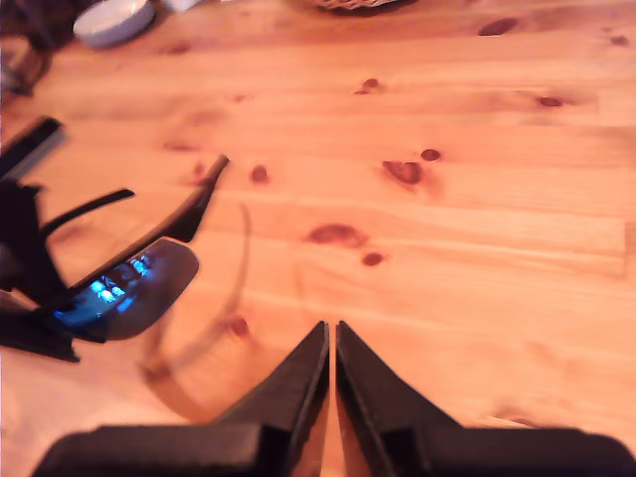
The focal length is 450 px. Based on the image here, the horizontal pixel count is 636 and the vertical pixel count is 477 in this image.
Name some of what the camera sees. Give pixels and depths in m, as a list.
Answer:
- sunglasses [140,282]: 0.219 m

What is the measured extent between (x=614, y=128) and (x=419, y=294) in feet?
0.650

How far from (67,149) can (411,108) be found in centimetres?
39.2

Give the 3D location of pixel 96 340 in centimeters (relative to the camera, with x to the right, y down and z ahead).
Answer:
(-11.7, 5.1, 23.3)

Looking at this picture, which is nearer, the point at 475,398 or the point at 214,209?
the point at 475,398

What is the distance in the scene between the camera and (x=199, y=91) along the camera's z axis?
529 mm

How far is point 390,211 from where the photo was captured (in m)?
0.335

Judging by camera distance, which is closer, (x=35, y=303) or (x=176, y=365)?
(x=35, y=303)

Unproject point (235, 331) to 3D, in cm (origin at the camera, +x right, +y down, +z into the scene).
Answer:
(-6.0, 6.1, 30.3)

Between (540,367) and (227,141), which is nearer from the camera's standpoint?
(540,367)

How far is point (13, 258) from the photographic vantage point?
0.210 meters

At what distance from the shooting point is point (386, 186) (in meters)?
0.353

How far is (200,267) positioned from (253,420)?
282 millimetres

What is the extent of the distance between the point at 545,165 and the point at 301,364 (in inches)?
11.42

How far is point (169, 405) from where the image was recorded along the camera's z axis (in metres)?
0.280

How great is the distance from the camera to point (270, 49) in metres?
0.553

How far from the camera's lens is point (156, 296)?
229 millimetres

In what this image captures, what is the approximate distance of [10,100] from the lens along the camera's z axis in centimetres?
65.4
